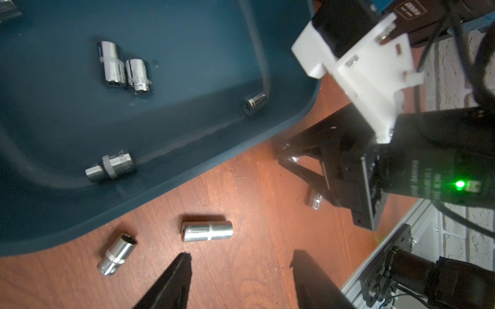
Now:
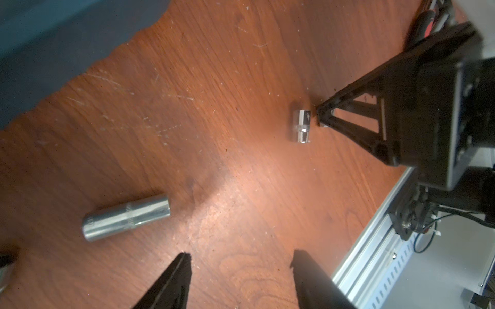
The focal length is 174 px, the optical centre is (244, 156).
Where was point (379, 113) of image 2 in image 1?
moved
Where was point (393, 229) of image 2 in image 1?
[361, 295]
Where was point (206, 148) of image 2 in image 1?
[257, 197]
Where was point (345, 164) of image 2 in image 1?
[336, 231]
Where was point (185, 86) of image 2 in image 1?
[257, 155]
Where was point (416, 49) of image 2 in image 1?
moved
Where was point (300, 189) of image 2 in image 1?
[304, 241]
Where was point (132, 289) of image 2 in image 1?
hidden
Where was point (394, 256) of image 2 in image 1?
out of view
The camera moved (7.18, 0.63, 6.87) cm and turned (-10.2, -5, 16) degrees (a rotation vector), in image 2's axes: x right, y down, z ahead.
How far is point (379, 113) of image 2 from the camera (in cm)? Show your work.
Match in image 1: it moved, so can't triangulate
Estimated depth ~ 12.4 cm
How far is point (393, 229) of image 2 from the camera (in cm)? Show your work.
Match in image 1: (361, 295)
Lens distortion: small, but non-square pixels can throw off triangulation
Estimated depth ~ 27.7 cm
